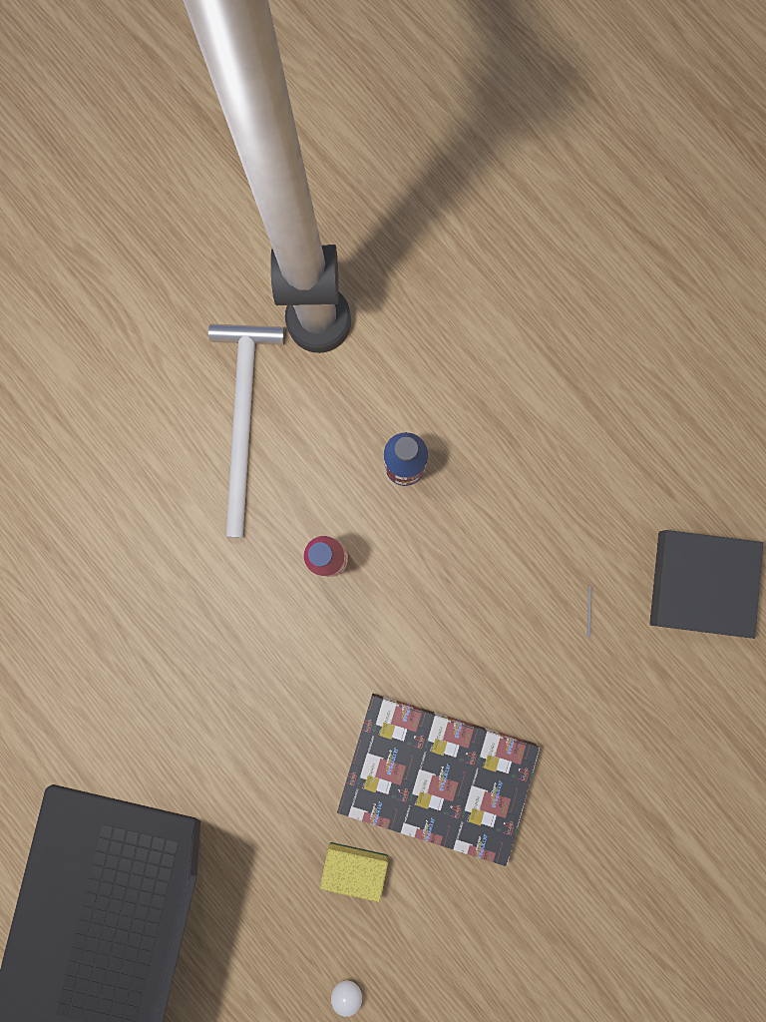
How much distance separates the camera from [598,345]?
4.067 ft

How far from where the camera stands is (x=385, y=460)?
111.7 cm

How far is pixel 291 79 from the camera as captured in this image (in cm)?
128.6

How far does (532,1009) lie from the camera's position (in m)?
1.156

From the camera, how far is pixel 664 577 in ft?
3.842

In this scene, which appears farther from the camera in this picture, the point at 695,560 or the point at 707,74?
the point at 707,74

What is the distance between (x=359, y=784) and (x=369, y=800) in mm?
26

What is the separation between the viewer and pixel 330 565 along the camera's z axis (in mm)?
1076

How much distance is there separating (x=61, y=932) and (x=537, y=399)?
102.1 cm

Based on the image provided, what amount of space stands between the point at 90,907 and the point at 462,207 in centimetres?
115.4

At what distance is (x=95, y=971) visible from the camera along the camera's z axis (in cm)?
115.7

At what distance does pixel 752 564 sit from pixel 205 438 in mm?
810

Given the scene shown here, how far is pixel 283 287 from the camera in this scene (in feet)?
3.389

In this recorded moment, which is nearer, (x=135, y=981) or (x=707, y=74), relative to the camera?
(x=135, y=981)

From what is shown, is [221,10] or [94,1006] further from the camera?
[94,1006]

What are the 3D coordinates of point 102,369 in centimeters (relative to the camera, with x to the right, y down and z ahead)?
(-42.3, -21.3, 124.9)

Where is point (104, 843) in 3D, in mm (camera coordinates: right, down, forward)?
(-394, 471, 1173)
